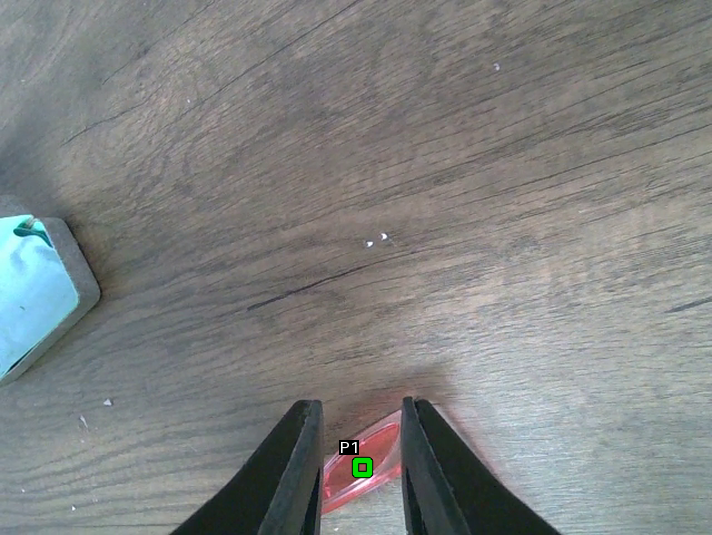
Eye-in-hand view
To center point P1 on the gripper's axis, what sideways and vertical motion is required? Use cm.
0.1 centimeters to the right, 11.5 centimeters down.
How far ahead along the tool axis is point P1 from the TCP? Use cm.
8.6 centimeters.
